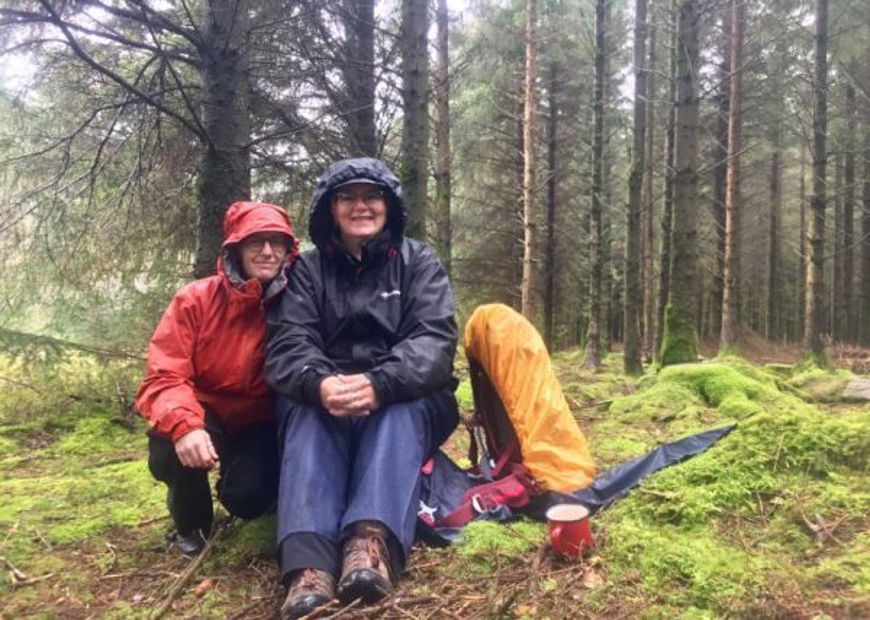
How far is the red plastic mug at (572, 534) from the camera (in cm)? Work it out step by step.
Opposite edges: (569, 503), (569, 559)
Actual size ≈ 21.9 cm
Size in pixels = 559 - 503 = 56 px
Focal length ≈ 630 px
Distance = focal length * actual size / size in pixels = 630 * 21.9 / 56 = 246.4 cm
